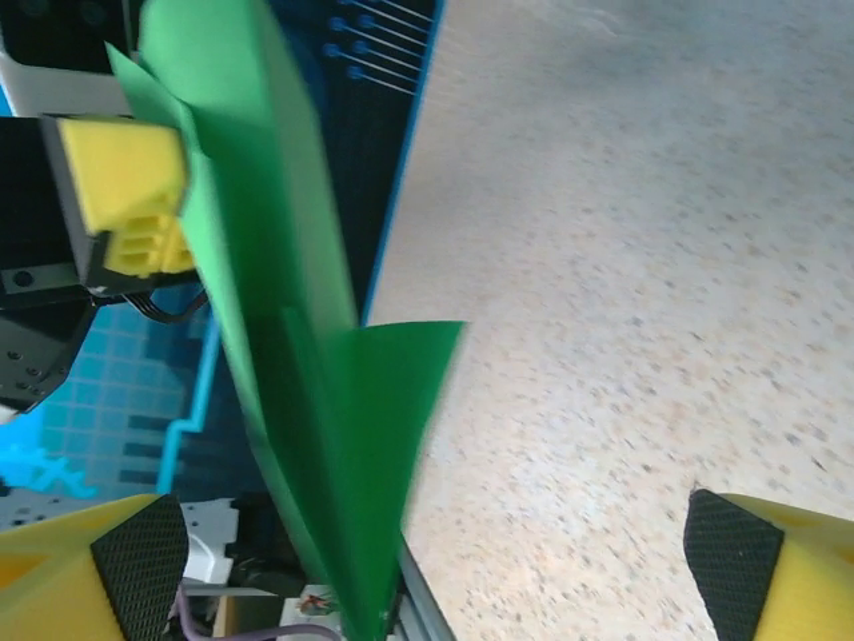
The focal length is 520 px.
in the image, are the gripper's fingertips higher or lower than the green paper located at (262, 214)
Lower
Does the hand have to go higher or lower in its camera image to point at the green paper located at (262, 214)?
Up
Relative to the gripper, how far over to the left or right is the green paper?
4.6 centimetres to the left
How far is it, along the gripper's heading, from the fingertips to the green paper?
Approx. 7.0 centimetres
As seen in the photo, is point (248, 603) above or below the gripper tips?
Below
